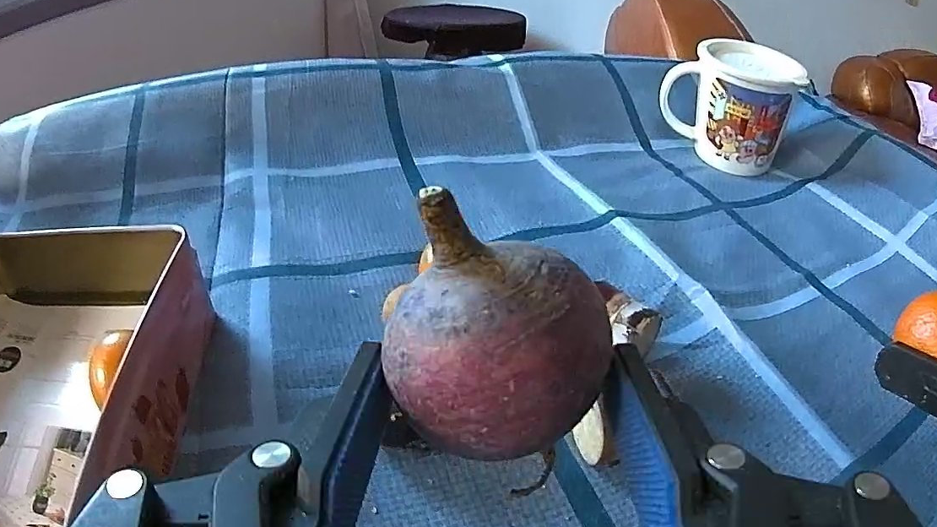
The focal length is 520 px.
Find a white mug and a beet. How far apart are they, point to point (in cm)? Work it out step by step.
White mug: pixel (744, 97), depth ~ 36.7 cm
Beet: pixel (495, 356), depth ~ 9.0 cm
Difference in the image plane ~ 23.1 cm
Depth difference = 36.7 - 9.0 = 27.7 cm
Total distance = sqrt(difference in the image plane**2 + depth difference**2) = sqrt(23.1**2 + 27.7**2) = 36.1 cm
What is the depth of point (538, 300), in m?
0.096
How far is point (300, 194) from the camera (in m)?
0.319
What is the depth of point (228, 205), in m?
0.307
